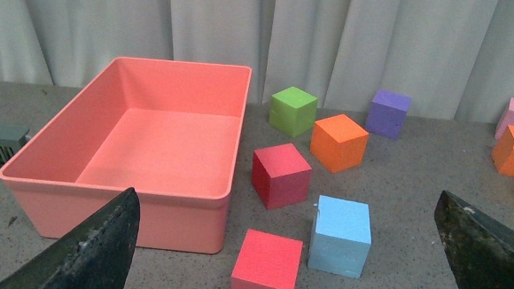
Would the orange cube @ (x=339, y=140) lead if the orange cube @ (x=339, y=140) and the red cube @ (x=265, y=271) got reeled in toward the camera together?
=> no
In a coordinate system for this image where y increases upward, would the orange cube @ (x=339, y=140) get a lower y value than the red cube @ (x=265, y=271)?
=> no
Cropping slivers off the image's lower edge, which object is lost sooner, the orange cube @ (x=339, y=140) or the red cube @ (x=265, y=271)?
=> the red cube
